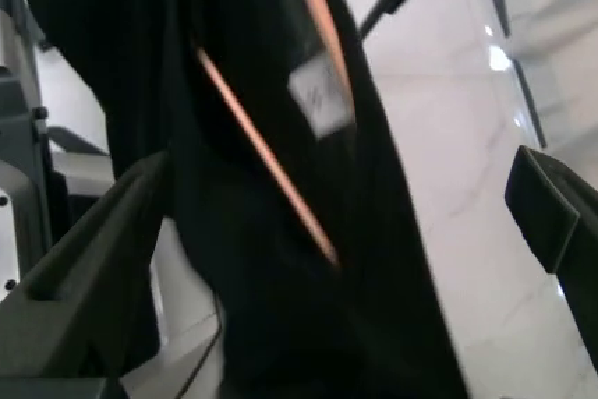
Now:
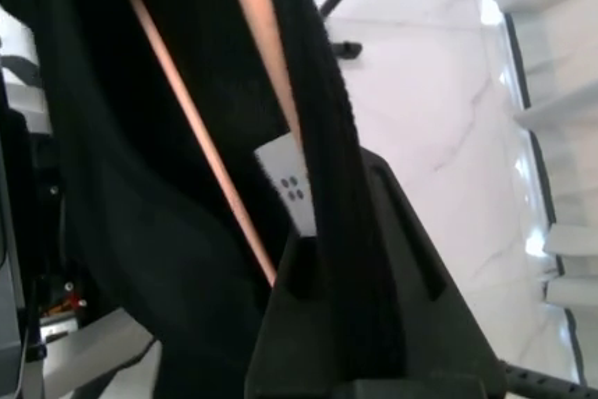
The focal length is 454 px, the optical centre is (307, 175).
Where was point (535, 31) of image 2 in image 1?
[544, 74]
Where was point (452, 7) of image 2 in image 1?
[459, 57]
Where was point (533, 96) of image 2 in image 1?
[548, 137]
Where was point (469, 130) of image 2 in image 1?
[486, 173]
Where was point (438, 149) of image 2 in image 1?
[457, 194]
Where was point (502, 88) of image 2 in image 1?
[517, 130]
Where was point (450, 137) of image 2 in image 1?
[468, 181]
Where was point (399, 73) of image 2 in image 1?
[412, 122]
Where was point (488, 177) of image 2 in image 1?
[510, 219]
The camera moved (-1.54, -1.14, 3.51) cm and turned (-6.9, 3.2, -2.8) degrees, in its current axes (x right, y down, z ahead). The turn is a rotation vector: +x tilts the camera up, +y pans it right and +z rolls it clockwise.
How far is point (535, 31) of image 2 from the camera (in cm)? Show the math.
In image 1: (544, 74)
Lens distortion: small
With the camera's turn undone = (544, 74) rotated by (6.9, -3.2, 2.8) degrees = (526, 30)
Disparity in x = 526 - 535 = -9 px, too small to triangulate
Estimated depth ≈ 144.9 cm
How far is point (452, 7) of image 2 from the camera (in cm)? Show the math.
In image 1: (459, 57)
Lens distortion: small
With the camera's turn undone = (459, 57) rotated by (6.9, -3.2, 2.8) degrees = (444, 6)
Disparity in x = 444 - 452 = -8 px, too small to triangulate
Estimated depth ≈ 144.7 cm
